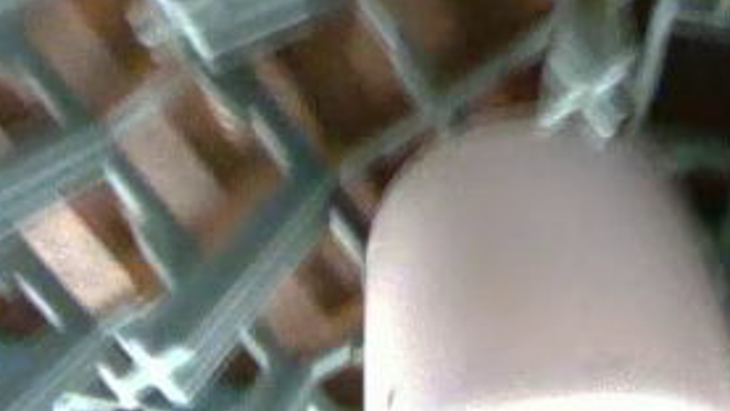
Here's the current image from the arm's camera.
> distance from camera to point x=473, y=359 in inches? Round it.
5 inches
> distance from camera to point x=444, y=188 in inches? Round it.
6 inches
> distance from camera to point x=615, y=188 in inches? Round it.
6 inches
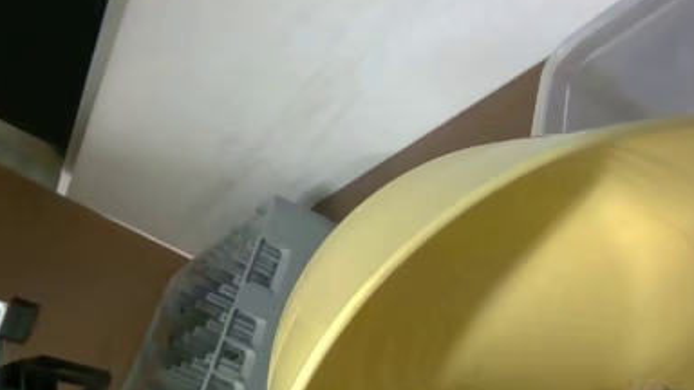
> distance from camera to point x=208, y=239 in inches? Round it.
45 inches
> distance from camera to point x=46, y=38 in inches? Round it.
31 inches
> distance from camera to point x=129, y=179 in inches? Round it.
40 inches
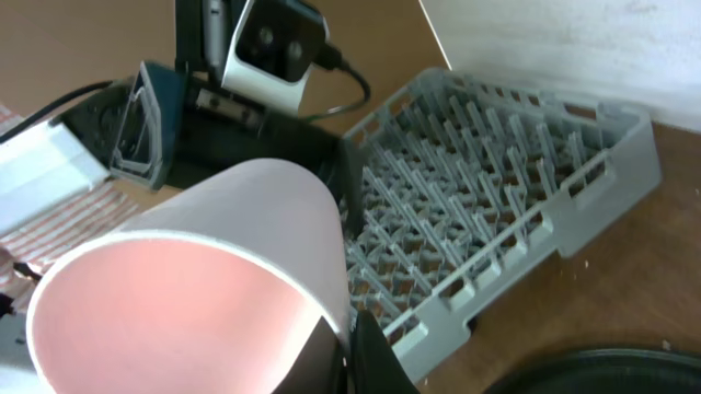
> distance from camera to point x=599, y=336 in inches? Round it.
15 inches
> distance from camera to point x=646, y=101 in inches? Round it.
19 inches
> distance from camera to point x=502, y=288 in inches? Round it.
17 inches
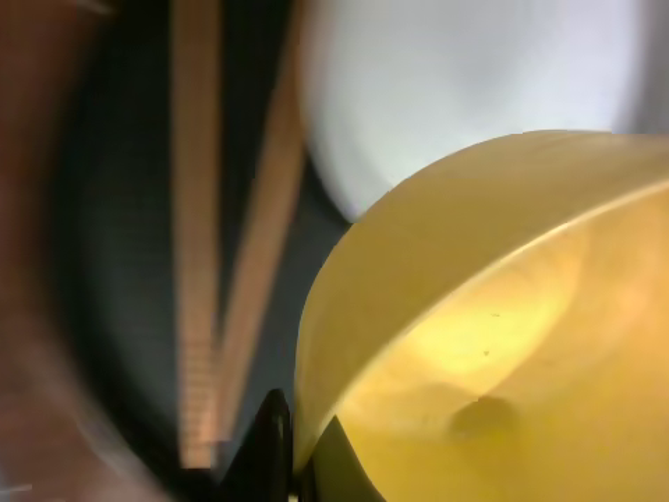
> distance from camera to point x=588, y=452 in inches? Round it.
5 inches
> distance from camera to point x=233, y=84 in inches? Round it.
8 inches
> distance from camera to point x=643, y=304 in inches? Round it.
5 inches
